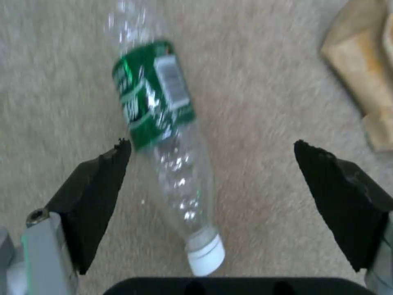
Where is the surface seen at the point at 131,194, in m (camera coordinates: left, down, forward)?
(0.062, 0.033, 0.190)

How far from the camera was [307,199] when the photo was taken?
0.764 ft

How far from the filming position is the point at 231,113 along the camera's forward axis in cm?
22.4

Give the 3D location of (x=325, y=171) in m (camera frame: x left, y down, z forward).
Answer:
(-0.064, 0.009, 0.098)

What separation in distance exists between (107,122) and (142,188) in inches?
2.34

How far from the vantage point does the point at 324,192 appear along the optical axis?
99mm

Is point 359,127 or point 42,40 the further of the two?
point 359,127

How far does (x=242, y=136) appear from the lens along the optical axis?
0.735 ft

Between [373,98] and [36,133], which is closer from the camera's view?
[36,133]

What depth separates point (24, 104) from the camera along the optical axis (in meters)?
0.18

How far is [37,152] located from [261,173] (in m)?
0.22

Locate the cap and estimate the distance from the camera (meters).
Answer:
[206,255], 0.164 meters

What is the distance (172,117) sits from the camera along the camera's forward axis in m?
0.16

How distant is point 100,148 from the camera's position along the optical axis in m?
0.19

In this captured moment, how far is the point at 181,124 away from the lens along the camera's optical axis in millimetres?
161

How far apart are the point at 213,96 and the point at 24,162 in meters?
0.18

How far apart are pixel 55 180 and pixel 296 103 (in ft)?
0.87

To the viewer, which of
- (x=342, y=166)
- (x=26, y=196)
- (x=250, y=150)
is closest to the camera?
(x=342, y=166)
